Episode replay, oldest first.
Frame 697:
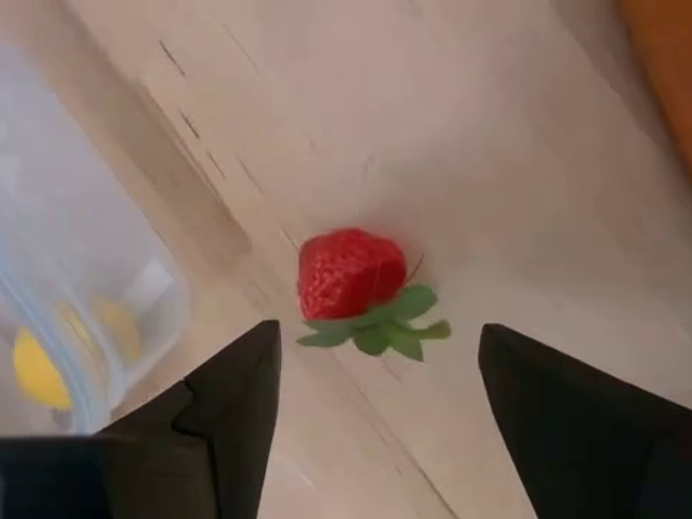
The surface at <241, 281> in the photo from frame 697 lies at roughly 18 centimetres from the camera.
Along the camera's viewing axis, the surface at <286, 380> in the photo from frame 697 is 18 centimetres out.
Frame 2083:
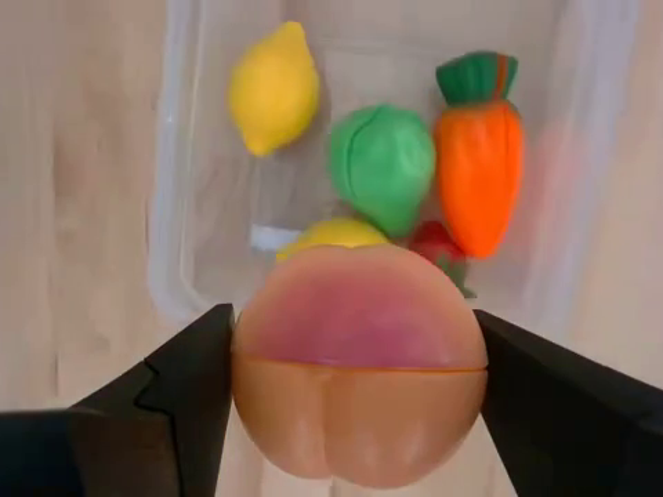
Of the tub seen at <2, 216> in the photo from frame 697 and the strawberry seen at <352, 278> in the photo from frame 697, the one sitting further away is the tub.
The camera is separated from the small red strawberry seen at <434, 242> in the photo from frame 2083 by 21 centimetres.
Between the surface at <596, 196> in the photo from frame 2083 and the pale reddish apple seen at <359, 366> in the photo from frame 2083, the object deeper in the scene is the surface at <596, 196> in the photo from frame 2083.
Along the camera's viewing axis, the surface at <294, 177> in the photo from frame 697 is 15 centimetres out.
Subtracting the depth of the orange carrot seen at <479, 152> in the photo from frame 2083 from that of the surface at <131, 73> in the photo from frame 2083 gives 5 centimetres.
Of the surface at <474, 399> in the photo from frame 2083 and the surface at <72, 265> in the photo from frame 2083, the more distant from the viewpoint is the surface at <72, 265> in the photo from frame 2083.
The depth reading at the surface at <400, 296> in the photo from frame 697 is 13 centimetres.
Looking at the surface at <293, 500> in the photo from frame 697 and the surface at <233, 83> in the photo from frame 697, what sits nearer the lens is the surface at <233, 83> in the photo from frame 697.
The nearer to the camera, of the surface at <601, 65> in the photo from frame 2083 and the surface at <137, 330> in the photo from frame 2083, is the surface at <601, 65> in the photo from frame 2083.
